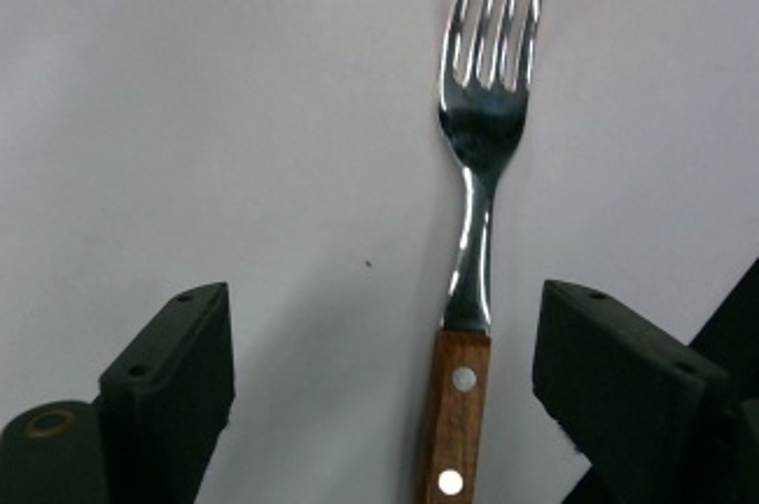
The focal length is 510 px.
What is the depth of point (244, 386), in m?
0.14
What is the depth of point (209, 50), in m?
0.14
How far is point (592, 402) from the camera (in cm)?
8.3
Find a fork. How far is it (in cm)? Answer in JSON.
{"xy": [486, 89], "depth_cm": 13.5}
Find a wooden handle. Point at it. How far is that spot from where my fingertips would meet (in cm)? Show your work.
Where the fingertips would meet: at (386, 313), depth ≈ 11.4 cm
Wooden handle: at (461, 351), depth ≈ 13.2 cm
Ahead = object depth - fingertip depth = 13.2 - 11.4 = 1.8 cm
Right of the fingertips ≈ 2.1 cm
Down from the fingertips ≈ 1.1 cm
Distance = √(ahead² + right² + down²) = √(1.8² + 2.1² + 1.1²) = 3.0 cm
